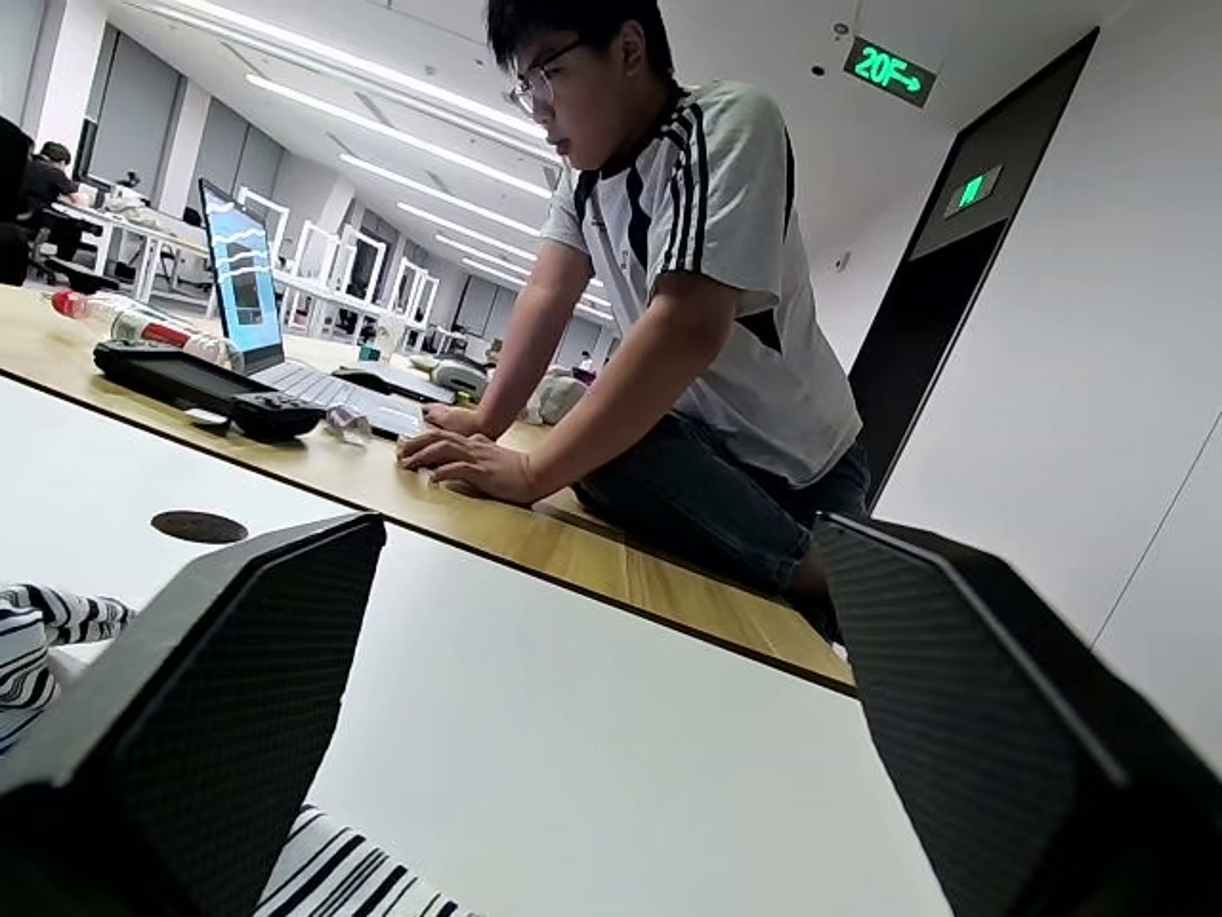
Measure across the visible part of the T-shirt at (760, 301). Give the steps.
Actual size ≈ 55.6 cm
Edges: (641, 146), (859, 431)
Apparent size = √((859 - 641)² + (431 - 146)²) = 359 px
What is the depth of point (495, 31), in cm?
72.3
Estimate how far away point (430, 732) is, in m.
0.254
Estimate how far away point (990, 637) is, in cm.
6.1
